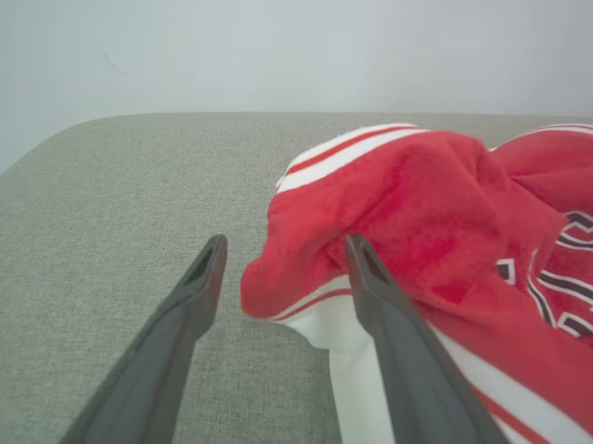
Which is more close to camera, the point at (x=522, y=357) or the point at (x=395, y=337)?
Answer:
the point at (x=395, y=337)
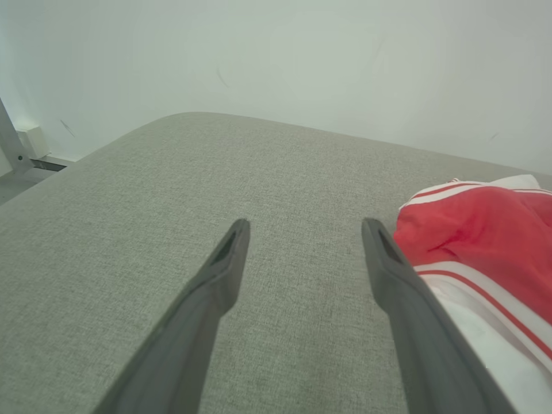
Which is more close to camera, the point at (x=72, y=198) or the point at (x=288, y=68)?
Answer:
the point at (x=72, y=198)
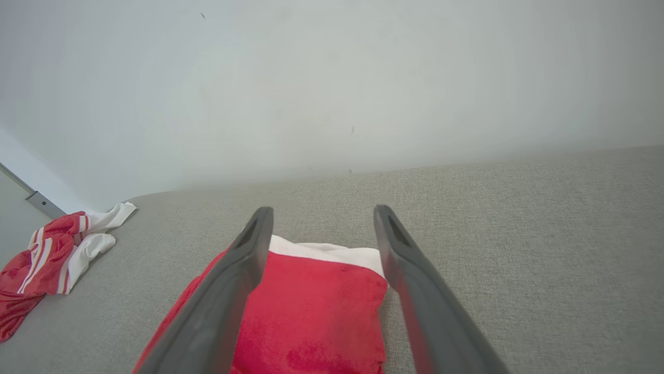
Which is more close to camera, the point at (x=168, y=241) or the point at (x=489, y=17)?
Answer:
the point at (x=489, y=17)
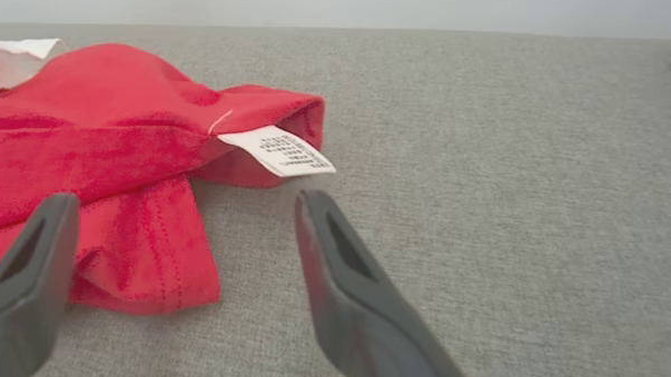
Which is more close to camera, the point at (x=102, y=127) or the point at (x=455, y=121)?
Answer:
the point at (x=102, y=127)
